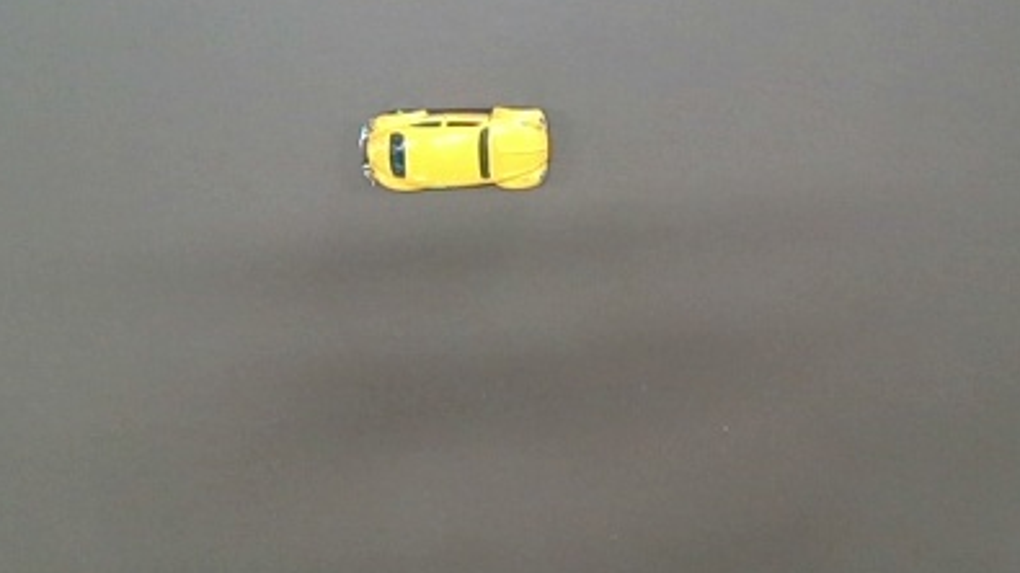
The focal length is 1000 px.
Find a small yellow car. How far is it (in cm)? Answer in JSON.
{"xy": [417, 148], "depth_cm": 57.1}
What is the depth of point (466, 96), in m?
0.595
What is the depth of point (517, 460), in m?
0.651
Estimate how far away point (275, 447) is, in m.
0.644
